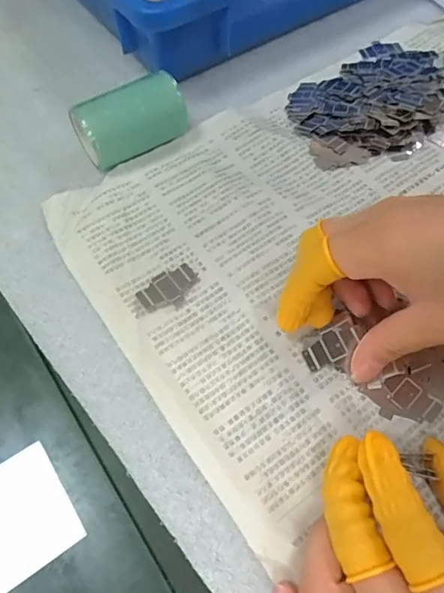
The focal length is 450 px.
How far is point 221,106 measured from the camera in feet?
1.06

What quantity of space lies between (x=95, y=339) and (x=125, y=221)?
7.7 cm

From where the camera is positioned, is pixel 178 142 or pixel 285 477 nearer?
pixel 285 477

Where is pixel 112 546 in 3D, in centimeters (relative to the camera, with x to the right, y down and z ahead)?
(-4.9, 11.0, 19.9)

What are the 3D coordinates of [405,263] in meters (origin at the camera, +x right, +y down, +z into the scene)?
(0.074, -0.013, 0.182)

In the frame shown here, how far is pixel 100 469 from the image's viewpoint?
0.21 m

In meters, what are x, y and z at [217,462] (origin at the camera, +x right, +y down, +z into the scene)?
(-0.002, 0.078, 0.213)

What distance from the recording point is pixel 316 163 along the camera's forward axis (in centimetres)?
29.8

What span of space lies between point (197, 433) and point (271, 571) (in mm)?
66

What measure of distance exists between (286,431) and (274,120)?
8.38 inches

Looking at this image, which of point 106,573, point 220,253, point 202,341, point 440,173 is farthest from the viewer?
point 440,173

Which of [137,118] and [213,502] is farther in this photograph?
[137,118]

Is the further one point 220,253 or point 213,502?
point 220,253

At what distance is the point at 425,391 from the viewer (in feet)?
0.76

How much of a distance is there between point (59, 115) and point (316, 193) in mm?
190

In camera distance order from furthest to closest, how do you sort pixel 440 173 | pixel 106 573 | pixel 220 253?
pixel 440 173 → pixel 220 253 → pixel 106 573

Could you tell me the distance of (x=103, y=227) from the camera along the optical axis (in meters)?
0.27

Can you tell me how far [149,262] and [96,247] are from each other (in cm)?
3.3

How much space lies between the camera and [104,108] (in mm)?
269

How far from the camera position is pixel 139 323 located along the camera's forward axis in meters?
0.25

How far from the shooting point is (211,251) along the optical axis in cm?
26.8

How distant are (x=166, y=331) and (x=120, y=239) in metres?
0.07

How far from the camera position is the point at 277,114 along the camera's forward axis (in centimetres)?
31.9
